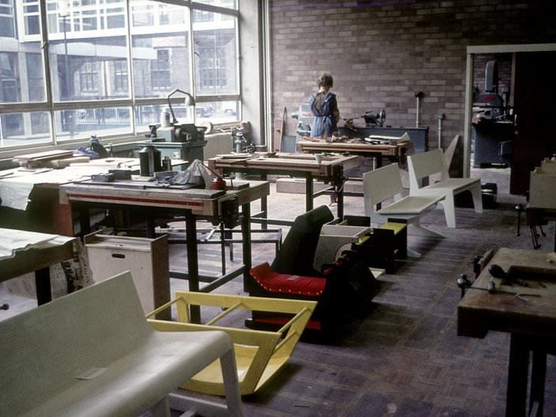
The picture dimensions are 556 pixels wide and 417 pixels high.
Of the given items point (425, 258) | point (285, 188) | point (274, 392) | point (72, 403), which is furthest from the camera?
point (285, 188)

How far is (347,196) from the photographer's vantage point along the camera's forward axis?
9.01 meters

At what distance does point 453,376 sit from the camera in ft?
11.1

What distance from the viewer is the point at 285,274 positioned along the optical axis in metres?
4.26

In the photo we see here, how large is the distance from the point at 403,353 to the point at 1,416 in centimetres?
234

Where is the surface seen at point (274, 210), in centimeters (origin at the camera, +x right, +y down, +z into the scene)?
(-5, 2, 797)

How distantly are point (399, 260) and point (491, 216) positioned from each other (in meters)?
2.35

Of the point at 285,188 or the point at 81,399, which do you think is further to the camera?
the point at 285,188

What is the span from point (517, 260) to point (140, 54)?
686cm

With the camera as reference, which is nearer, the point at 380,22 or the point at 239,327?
the point at 239,327

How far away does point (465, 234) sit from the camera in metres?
6.66

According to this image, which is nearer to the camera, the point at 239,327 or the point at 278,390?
the point at 278,390

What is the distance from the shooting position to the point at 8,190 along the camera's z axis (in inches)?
202

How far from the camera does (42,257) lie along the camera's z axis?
3.05m

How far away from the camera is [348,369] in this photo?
3514mm

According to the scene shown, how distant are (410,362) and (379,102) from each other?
6.39 m

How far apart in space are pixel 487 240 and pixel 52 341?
16.4 feet

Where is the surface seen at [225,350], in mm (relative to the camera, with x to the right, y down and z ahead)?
(-206, 558, 2520)

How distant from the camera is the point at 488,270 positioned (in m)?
2.23

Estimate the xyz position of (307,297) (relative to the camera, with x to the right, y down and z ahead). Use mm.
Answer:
(179, 540, 3892)

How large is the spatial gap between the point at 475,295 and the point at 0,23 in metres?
5.75

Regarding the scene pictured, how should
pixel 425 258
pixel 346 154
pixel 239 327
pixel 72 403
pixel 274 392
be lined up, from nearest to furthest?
pixel 72 403 < pixel 274 392 < pixel 239 327 < pixel 425 258 < pixel 346 154

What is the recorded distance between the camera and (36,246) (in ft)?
9.84
